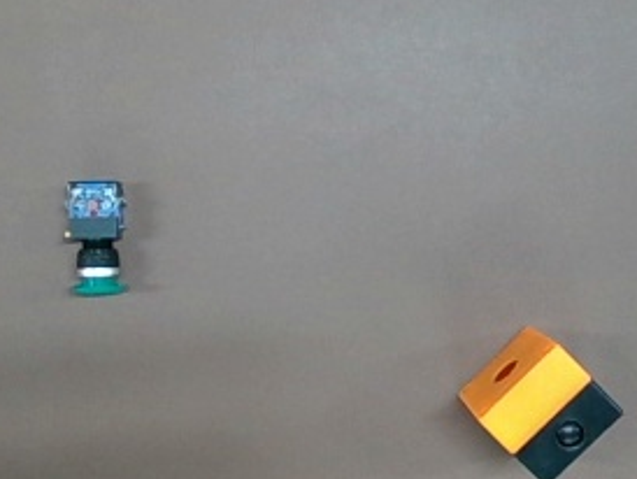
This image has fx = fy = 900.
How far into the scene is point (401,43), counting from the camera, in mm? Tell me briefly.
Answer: Roughly 633 millimetres from the viewpoint.
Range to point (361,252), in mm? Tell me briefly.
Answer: I'd say 643 millimetres.
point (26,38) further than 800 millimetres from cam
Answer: Nope
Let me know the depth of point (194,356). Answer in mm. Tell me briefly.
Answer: Around 644 millimetres.
